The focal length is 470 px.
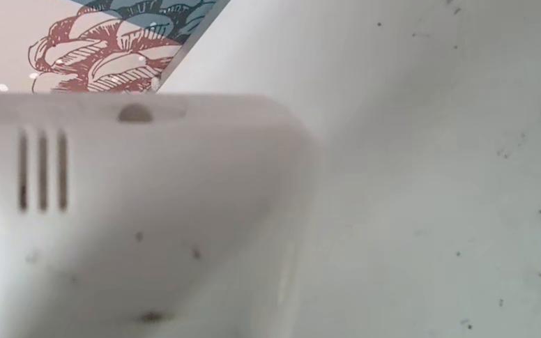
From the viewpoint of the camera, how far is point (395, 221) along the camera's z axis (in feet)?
0.850

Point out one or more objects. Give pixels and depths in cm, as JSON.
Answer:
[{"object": "white remote", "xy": [118, 255], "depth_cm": 5.8}]

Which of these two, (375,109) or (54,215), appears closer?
(54,215)

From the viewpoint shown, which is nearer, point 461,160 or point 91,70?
point 461,160

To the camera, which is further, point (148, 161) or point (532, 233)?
point (532, 233)

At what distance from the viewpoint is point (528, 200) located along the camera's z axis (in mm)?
223

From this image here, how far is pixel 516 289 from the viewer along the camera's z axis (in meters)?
0.222

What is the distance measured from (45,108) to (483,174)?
0.694ft

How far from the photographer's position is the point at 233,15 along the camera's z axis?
0.365 metres

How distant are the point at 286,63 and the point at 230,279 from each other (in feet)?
0.872

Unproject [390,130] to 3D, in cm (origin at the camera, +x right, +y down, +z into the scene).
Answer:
(5.4, -1.8, 26.6)

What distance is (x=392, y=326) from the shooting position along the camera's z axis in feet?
0.833

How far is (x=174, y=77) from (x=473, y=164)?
253 mm

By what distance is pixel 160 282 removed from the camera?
6.2cm

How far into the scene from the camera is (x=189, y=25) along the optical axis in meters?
0.430

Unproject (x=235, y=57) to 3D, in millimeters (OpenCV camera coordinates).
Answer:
(-28, -78, 358)

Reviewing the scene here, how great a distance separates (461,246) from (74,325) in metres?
0.205

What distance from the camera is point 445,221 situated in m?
0.243
